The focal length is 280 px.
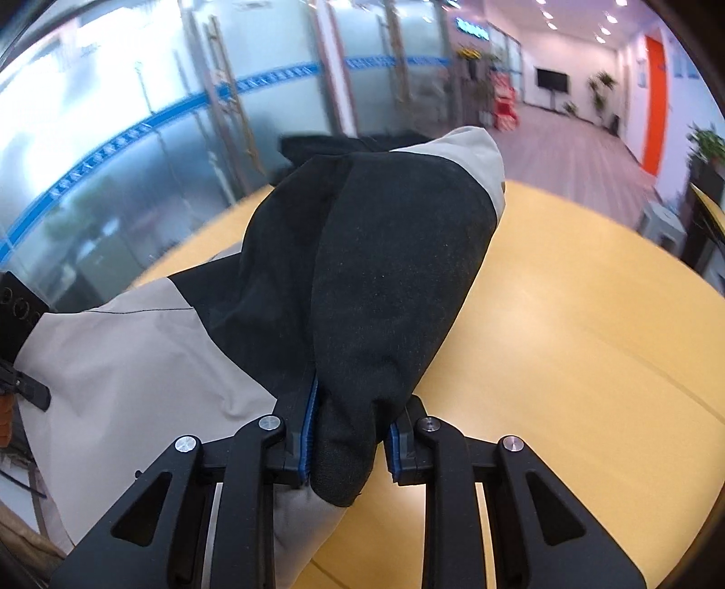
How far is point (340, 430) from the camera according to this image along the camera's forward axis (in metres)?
0.082

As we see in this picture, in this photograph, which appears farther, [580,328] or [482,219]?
[580,328]

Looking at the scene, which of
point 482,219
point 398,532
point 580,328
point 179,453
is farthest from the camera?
point 580,328

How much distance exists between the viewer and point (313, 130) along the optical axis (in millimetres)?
1826

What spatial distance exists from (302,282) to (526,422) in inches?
11.77

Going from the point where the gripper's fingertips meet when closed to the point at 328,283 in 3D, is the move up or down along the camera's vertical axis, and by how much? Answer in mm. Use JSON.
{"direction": "up", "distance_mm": 41}

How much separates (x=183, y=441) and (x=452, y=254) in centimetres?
11.2

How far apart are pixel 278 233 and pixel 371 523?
279 mm

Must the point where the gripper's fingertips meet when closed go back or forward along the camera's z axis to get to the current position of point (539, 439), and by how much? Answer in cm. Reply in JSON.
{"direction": "forward", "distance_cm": 10.4}

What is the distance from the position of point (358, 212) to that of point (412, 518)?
0.930 feet

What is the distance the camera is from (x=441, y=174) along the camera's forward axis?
0.371ft

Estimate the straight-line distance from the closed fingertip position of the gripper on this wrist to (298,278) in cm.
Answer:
5.8

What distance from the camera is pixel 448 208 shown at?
0.106 meters

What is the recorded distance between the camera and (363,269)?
10.0 centimetres

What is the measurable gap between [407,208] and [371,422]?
0.263ft

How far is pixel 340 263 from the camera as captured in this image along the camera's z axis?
0.340 feet

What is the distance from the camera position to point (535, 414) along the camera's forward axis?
10.15 inches

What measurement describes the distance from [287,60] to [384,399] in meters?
2.156

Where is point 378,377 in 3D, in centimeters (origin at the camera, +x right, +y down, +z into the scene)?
(0.9, 2.6, 8.6)

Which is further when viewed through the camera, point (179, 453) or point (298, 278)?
point (298, 278)

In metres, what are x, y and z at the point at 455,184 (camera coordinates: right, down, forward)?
(0.047, -0.050, 0.112)

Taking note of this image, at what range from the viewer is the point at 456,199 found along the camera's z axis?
0.109 m

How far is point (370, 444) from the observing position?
8.0cm

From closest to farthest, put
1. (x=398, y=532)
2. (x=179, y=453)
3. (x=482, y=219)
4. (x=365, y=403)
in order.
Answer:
(x=179, y=453) < (x=365, y=403) < (x=482, y=219) < (x=398, y=532)

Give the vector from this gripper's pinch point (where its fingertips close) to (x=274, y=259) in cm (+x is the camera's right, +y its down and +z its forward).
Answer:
(-4.3, -5.7, 2.3)

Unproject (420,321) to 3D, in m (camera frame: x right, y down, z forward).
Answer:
(0.025, 0.008, 0.094)

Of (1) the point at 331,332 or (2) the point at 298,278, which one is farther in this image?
(2) the point at 298,278
